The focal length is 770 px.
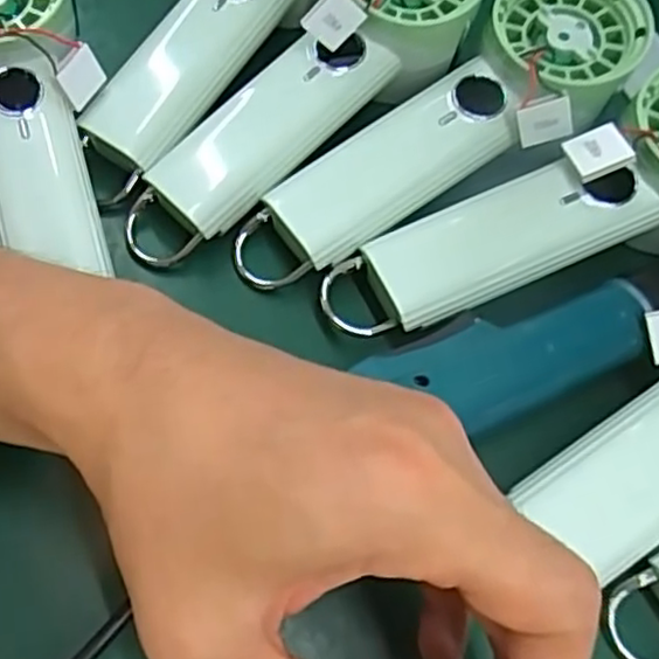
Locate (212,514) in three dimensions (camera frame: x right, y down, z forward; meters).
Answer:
(-0.027, 0.042, 0.174)

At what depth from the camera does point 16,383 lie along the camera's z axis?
0.198 metres

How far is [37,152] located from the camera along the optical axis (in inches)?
11.47

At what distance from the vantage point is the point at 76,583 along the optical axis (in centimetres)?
26.9

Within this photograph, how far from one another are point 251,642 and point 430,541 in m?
0.049

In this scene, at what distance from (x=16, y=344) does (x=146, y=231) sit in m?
0.139

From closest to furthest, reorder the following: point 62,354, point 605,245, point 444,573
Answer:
point 444,573 < point 62,354 < point 605,245

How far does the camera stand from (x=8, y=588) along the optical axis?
0.866 feet

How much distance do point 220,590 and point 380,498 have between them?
0.042m

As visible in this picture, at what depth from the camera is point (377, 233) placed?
0.315 metres

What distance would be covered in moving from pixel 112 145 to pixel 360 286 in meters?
0.118

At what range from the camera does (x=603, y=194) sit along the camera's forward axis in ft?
1.043

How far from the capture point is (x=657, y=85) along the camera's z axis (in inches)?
12.64

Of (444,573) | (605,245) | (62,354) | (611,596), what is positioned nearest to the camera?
(444,573)

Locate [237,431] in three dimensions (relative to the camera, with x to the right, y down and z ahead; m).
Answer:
(-0.022, 0.024, 0.182)

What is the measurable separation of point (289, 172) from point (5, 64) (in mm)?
122

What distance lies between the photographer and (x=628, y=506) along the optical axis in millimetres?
279

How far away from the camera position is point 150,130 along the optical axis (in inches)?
12.10

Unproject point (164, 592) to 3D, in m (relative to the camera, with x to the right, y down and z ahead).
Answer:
(-0.038, 0.060, 0.177)

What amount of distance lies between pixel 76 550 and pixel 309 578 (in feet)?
0.419

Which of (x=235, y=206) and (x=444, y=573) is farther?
(x=235, y=206)

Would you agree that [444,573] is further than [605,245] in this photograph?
No

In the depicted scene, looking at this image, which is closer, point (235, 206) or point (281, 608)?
point (281, 608)
